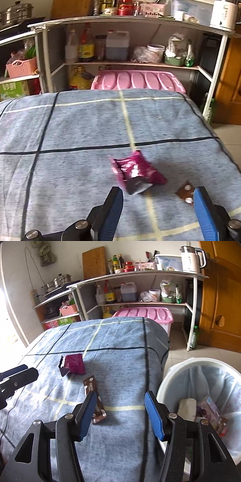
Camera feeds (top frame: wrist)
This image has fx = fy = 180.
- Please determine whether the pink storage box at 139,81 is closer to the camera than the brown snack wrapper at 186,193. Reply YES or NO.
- NO
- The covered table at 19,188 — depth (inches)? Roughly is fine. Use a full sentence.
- From the viewpoint of this photo, the covered table at 19,188 is 9in away.
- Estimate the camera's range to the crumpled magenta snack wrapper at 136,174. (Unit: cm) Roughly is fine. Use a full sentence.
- From where the picture was taken, the crumpled magenta snack wrapper at 136,174 is about 20cm away.
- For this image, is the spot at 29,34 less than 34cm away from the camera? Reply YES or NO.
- NO
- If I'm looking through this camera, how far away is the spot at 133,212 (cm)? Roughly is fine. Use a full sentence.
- The estimated depth of the spot at 133,212 from the camera is 19cm.
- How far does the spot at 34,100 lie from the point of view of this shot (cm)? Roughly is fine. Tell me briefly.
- The spot at 34,100 lies at roughly 43cm from the camera.
